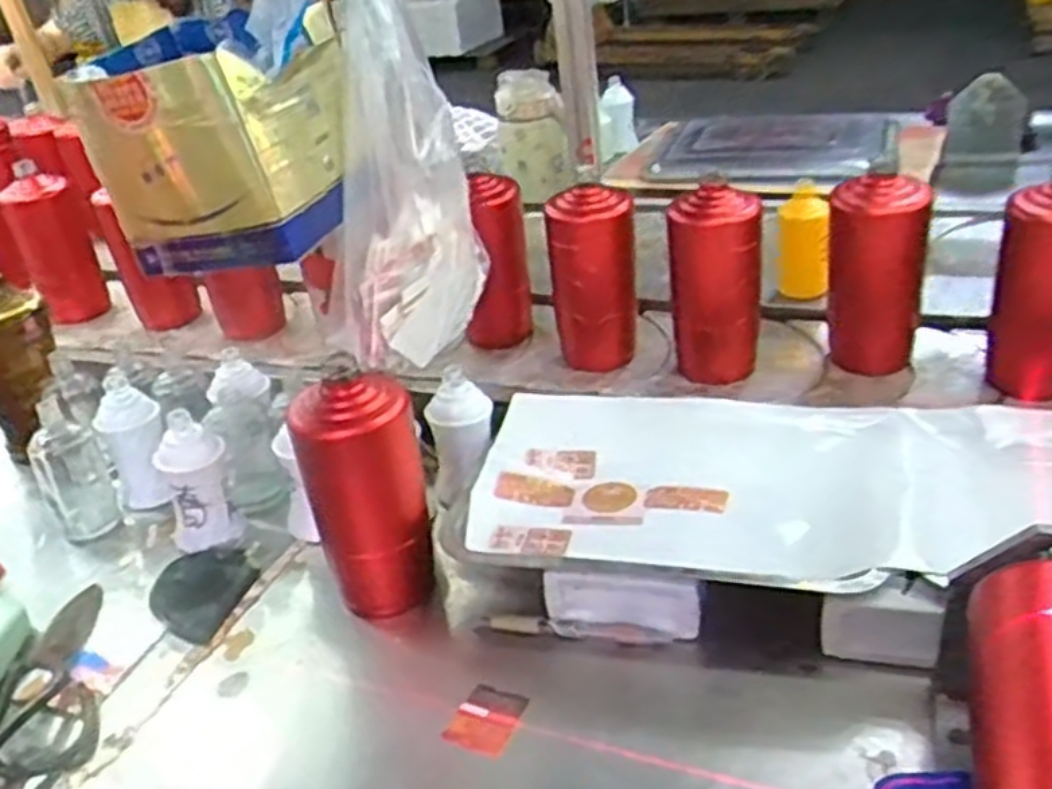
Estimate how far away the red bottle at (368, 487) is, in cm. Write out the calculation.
Edges: (337, 359), (408, 610)
Actual size ≈ 19.0 cm
Size in the image = √((408 - 337)² + (610 - 359)²) = 261 px
Focal length ≈ 940 px
Distance = focal length × actual size / size in the image = 940 × 19.0 / 261 = 68.4 cm
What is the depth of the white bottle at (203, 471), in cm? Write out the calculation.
Edges: (175, 409), (215, 547)
Actual size ≈ 12.0 cm
Size in the image = √((215 - 175)² + (547 - 409)²) = 144 px
Distance = focal length × actual size / size in the image = 940 × 12.0 / 144 = 78.3 cm
